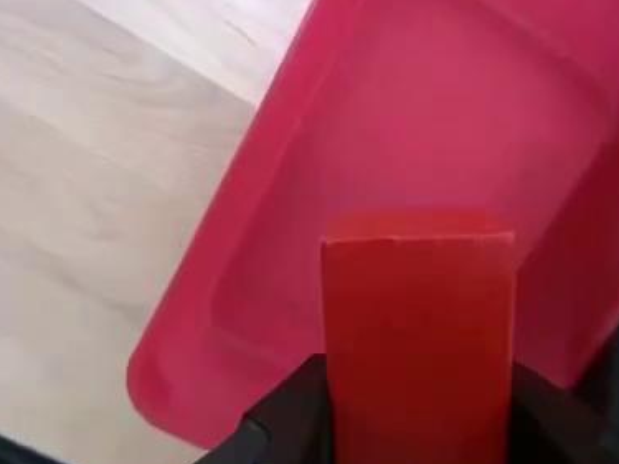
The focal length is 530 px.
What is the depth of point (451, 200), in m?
0.218
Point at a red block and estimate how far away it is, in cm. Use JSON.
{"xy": [416, 266], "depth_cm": 7.9}
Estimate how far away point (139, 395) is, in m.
0.165
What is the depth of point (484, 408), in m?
0.085
